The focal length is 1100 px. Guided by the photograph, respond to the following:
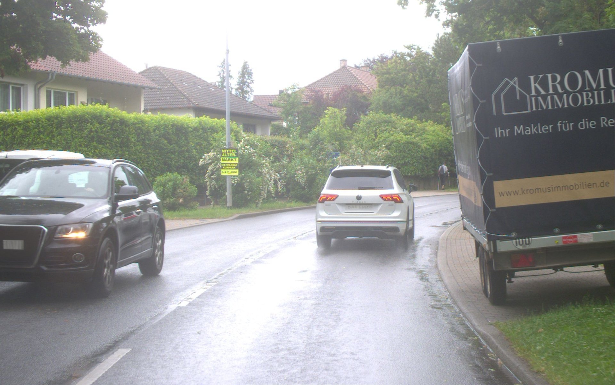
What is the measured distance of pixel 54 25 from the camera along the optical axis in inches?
869

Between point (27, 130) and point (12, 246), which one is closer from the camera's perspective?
point (12, 246)

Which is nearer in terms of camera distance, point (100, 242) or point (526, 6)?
point (100, 242)

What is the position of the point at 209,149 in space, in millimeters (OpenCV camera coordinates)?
(-3598, -1443, 41406)

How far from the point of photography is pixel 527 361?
869 centimetres

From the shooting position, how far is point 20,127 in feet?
122

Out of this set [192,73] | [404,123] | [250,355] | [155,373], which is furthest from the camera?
[192,73]

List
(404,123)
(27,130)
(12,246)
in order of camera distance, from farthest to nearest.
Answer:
(404,123)
(27,130)
(12,246)

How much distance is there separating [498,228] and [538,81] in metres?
1.49

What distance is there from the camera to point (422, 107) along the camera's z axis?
7910 centimetres

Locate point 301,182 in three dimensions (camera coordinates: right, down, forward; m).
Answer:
(-0.16, -0.25, 43.19)

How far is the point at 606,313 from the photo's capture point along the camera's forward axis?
1032 cm

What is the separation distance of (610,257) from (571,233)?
1.50ft

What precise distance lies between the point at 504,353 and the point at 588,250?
2.03 metres

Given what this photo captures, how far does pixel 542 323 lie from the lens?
1028 centimetres

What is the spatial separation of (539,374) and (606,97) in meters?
3.68

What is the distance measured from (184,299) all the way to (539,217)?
14.5 feet

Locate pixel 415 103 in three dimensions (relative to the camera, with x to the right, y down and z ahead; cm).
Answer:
(793, -604, 7889)

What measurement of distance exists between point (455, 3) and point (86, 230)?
19.6 meters

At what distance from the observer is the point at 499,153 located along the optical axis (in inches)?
427

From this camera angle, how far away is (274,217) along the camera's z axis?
33.9m

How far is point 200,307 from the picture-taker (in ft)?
40.2

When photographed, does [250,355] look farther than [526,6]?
No
